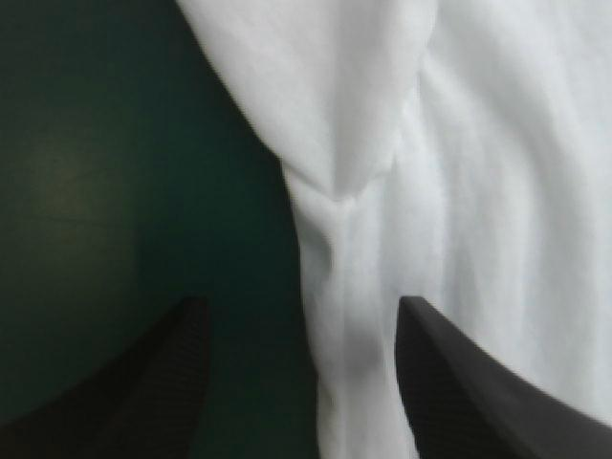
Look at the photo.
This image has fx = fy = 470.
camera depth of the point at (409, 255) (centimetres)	12.9
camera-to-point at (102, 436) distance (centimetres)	6.3
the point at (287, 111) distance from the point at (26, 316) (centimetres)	9.1
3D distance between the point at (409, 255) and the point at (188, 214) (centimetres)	6.1
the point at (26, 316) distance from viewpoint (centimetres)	13.1
